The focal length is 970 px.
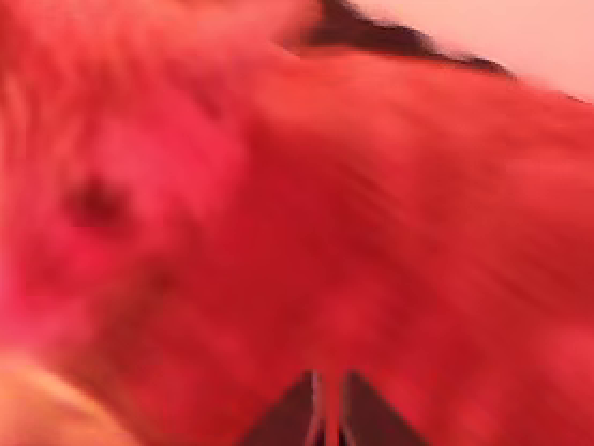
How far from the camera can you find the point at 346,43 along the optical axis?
0.710 metres

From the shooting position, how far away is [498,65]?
2.380 ft

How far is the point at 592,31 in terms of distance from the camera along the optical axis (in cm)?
66.9

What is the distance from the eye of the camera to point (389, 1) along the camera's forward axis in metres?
0.748
